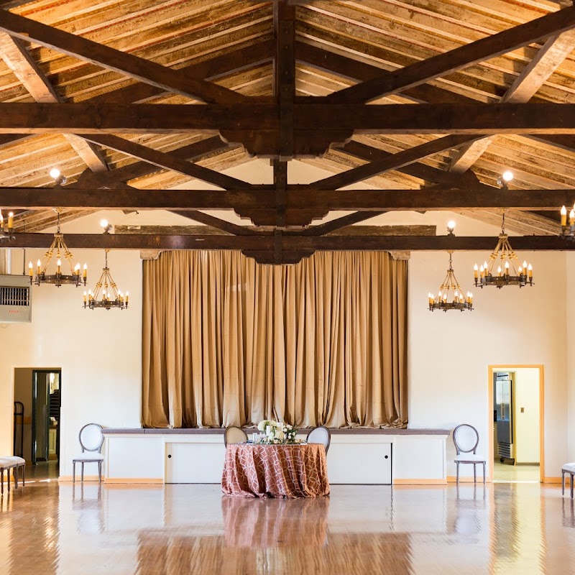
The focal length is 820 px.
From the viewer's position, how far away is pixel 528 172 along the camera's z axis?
10258mm

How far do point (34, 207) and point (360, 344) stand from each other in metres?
6.35

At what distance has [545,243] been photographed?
11.1 m

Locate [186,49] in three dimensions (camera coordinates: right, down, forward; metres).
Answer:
(-1.04, -2.44, 8.45)

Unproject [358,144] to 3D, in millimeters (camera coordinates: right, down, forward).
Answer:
(956, -1936, 11117)

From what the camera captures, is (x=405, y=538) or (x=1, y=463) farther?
(x=1, y=463)

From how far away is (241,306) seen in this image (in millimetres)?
13531

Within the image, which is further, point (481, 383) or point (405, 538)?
point (481, 383)

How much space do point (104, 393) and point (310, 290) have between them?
3.75 meters

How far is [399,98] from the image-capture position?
9477mm

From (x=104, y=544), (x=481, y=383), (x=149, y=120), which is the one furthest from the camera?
(x=481, y=383)

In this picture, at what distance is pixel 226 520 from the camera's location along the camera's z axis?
942 centimetres

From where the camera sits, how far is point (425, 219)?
1359 centimetres

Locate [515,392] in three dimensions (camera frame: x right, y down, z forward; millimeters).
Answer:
(4671, 2141, 16859)

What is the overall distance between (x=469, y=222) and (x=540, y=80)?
6824mm

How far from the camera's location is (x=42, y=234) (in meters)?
10.9

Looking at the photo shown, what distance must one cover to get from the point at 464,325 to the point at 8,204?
7722 mm

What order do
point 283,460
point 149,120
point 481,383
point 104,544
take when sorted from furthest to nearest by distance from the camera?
point 481,383
point 283,460
point 104,544
point 149,120

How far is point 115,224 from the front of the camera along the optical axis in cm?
1343

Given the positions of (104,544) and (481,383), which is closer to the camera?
(104,544)

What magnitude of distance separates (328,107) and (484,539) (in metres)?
4.62

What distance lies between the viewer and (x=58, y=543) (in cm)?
801

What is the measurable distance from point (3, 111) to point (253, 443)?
6.58 m
